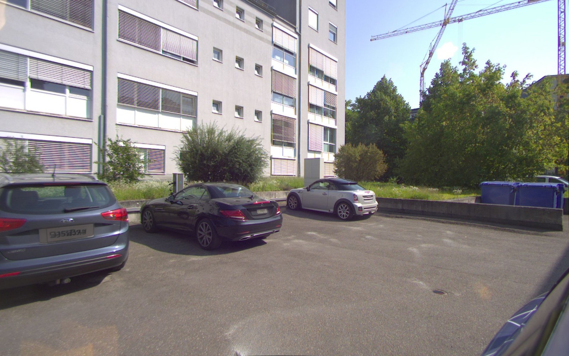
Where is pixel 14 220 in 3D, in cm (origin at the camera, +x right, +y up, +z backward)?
(-295, -49, -327)

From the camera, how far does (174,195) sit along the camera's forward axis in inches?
269

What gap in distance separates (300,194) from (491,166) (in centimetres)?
1338

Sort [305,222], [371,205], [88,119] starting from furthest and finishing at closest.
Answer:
[88,119], [371,205], [305,222]

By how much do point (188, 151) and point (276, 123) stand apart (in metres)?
13.5

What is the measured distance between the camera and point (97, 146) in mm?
13001

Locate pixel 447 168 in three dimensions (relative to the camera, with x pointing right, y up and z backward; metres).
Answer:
(10.10, 0.39, -17.80)

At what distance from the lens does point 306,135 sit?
2406 centimetres

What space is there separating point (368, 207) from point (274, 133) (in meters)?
12.5

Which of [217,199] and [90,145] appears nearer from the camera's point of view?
[217,199]

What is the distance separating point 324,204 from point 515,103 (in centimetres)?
1266

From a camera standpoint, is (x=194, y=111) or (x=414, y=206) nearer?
(x=414, y=206)

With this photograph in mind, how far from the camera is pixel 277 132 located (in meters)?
21.5

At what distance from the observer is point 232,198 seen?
5804 millimetres

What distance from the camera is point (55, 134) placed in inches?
471

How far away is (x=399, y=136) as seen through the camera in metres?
35.2

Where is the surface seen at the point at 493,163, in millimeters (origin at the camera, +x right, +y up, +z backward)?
(12753, 624, -17588)

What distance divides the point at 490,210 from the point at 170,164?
13908mm

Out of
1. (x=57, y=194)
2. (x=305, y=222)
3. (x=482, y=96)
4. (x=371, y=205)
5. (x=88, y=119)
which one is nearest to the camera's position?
(x=57, y=194)

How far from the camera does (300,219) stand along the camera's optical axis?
9742 millimetres

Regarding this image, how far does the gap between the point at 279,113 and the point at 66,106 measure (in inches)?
510

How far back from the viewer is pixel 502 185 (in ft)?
41.3
